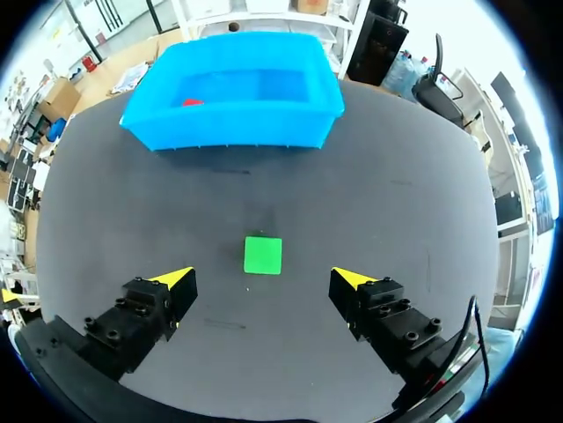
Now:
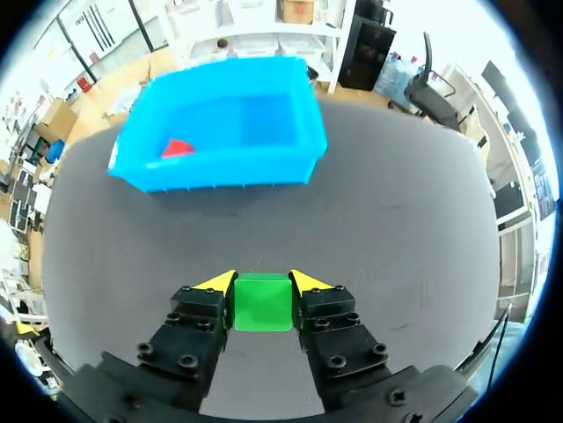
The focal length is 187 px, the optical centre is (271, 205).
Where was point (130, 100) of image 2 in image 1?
[136, 79]
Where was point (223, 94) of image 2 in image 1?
[239, 65]
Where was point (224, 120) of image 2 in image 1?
[239, 87]
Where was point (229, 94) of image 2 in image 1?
[244, 65]
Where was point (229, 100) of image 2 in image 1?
[244, 70]
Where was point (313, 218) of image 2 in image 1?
[325, 184]
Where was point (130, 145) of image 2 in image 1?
[142, 104]
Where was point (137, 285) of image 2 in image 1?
[133, 249]
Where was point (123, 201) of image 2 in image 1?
[127, 162]
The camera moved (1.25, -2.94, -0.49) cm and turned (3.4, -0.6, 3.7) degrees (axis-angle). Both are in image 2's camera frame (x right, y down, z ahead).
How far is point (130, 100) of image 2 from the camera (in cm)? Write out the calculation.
Match in image 1: (136, 79)
Lens distortion: too large to triangulate
Depth by eye ≈ 95.1 cm
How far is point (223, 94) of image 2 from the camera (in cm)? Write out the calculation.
Match in image 1: (239, 65)
Lens distortion: too large to triangulate
Depth by eye ≈ 24.1 cm
